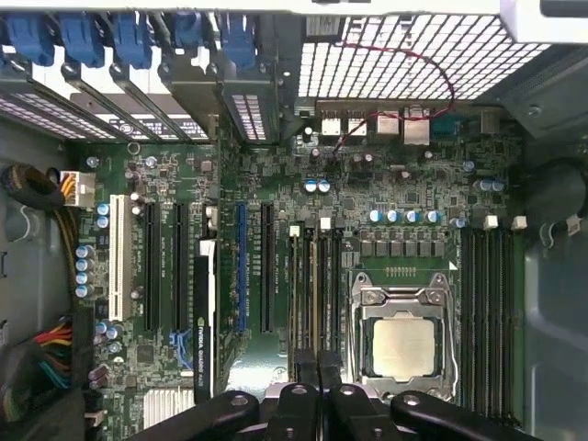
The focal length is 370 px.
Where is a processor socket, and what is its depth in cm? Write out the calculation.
Pixel: (400, 344)
Opposite edges: (350, 335), (453, 336)
Span in the image = √((453 - 350)² + (336 - 335)²) = 103 px
True span ≈ 7.4 cm
Depth = focal length · true span / span in the image = 370 · 7.4 / 103 = 26.6 cm
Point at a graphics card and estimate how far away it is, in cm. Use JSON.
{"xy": [204, 322], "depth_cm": 19.0}
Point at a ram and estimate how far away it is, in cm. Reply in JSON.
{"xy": [317, 294], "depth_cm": 25.9}
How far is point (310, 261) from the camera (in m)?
0.259
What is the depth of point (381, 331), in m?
0.254
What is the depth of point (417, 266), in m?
0.262
